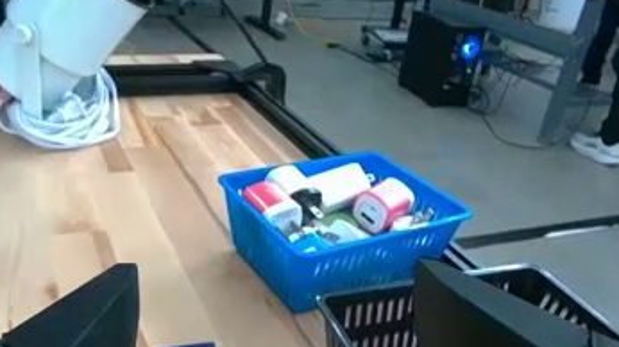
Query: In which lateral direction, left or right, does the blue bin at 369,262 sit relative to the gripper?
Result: Right
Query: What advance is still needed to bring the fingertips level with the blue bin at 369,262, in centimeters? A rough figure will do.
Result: 25 centimeters
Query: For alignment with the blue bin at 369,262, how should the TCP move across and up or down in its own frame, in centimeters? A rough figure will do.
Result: Right 8 centimeters; down 12 centimeters
